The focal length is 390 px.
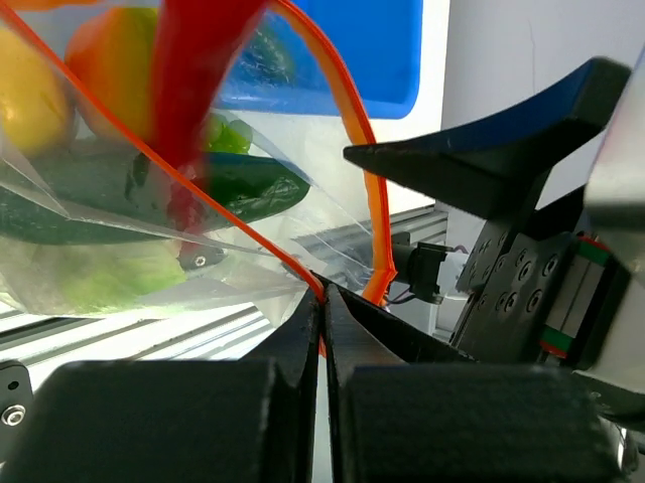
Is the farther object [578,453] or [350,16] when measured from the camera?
[350,16]

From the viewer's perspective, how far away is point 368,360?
0.08 m

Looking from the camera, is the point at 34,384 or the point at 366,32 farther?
the point at 366,32

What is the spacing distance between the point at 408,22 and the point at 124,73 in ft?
1.17

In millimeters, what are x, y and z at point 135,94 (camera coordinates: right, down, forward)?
(-80, -61, 164)

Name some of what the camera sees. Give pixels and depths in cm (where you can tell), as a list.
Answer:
- dark green cucumber [237, 186]: 20.5 cm
- blurred red chili [198, 91]
- orange zipper [378, 213]

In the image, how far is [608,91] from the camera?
12.0 cm

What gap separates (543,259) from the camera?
139 mm

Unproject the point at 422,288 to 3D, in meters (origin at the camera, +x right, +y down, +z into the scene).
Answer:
(0.153, 0.075, 0.611)

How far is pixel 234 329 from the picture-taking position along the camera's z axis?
437mm

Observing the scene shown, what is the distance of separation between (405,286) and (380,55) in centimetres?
37.1

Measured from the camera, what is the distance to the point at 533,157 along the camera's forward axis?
14.3cm

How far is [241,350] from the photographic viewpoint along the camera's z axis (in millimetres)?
449

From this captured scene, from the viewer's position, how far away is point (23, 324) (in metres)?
0.28

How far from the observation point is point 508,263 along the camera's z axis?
0.17m

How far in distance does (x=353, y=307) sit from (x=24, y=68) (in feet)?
0.52

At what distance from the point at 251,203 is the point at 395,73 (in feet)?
1.00

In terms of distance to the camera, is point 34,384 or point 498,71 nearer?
point 34,384
